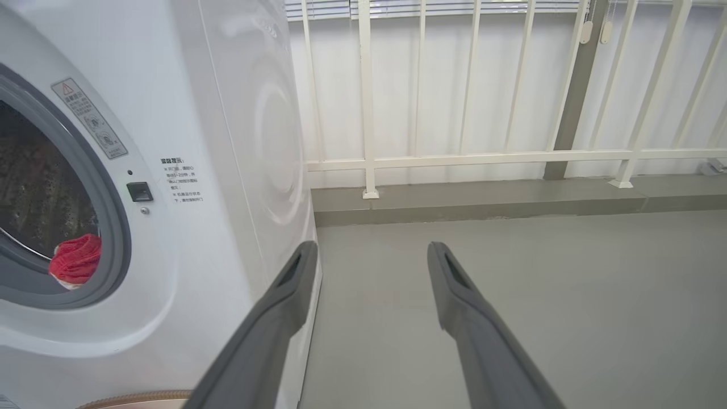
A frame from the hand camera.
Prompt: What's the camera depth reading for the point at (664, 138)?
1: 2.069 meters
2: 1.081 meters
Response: 2: 1.081 meters

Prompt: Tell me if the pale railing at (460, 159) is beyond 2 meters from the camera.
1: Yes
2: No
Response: 2: No

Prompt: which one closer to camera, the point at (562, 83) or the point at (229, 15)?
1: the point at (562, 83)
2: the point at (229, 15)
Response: 2: the point at (229, 15)

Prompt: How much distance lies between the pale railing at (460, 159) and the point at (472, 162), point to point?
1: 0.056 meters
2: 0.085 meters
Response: 1: 0.056 meters

